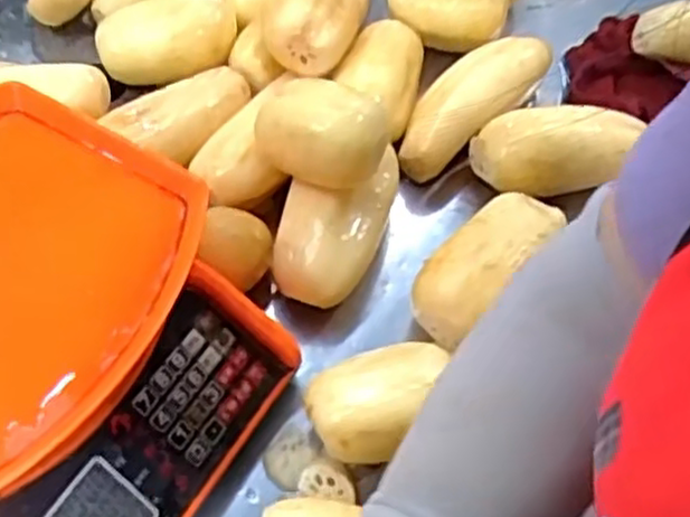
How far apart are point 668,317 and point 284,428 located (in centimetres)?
33.8

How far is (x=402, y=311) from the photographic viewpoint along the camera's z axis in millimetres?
629

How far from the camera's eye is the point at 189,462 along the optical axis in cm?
50.3

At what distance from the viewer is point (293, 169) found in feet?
1.932

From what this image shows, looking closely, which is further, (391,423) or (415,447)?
(391,423)

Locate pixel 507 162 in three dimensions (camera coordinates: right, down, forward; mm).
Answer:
(129, -78, 656)

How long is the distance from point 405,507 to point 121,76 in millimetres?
499

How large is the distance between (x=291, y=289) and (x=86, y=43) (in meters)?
0.361

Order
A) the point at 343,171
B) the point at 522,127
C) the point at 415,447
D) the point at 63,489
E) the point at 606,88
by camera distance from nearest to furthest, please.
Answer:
the point at 415,447 → the point at 63,489 → the point at 343,171 → the point at 522,127 → the point at 606,88

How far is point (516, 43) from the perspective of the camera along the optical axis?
0.731 m

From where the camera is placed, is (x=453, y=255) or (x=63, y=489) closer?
(x=63, y=489)

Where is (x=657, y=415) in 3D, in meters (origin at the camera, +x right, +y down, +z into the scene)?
(0.095, 0.048, 0.257)

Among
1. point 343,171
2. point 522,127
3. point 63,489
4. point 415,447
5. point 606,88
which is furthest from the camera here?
point 606,88

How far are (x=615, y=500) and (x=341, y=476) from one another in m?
0.280

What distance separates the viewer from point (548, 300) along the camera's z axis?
0.384 meters

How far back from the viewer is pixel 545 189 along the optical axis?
2.190 ft

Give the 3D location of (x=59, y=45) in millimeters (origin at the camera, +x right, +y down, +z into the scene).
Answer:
(-283, -211, 771)

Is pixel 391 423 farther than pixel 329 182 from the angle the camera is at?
No

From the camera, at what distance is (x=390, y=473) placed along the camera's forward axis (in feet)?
1.262

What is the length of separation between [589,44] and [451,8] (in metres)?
0.149

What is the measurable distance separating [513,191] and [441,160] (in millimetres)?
67

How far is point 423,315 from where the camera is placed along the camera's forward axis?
23.41 inches

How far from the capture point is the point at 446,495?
372 millimetres
